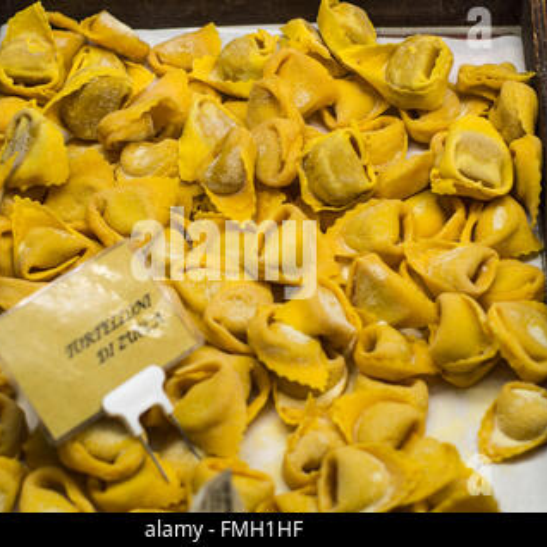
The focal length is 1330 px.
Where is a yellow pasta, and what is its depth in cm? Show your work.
Position in the image: (461, 339)
Opposite edges: (454, 293), (470, 384)
Size in pixels = √((470 - 454)² + (384 - 293)²) = 92 px
Physical size ≈ 4.3 cm
Distance = focal length · physical size / size in pixels = 1330 · 4.3 / 92 = 62.2 cm
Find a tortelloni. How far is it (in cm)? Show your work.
Position in the image: (405, 71)
Opposite edges: (343, 61), (448, 78)
Size in pixels = √((448 - 343)² + (78 - 61)²) = 106 px
Physical size ≈ 5.6 cm
Distance = focal length · physical size / size in pixels = 1330 · 5.6 / 106 = 70.3 cm
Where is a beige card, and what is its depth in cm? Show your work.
Position in the image: (88, 338)
Opposite edges: (12, 375), (169, 298)
Size in pixels = √((169 - 12)² + (375 - 298)²) = 175 px
Physical size ≈ 7.8 cm
Distance = focal length · physical size / size in pixels = 1330 · 7.8 / 175 = 59.3 cm
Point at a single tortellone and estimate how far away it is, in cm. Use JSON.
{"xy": [520, 420], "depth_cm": 60.7}
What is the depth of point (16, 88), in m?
0.720
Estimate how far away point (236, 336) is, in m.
0.635
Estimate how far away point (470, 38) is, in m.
0.750
